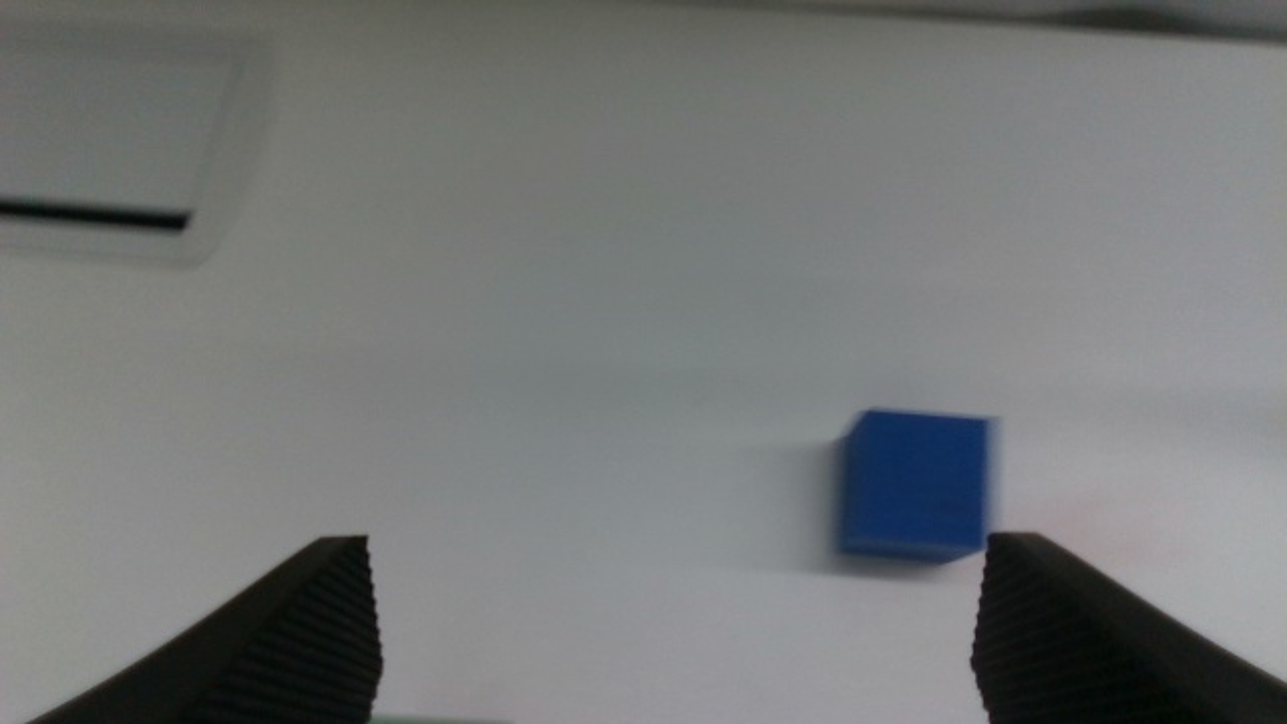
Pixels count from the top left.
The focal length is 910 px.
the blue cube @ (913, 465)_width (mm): 53
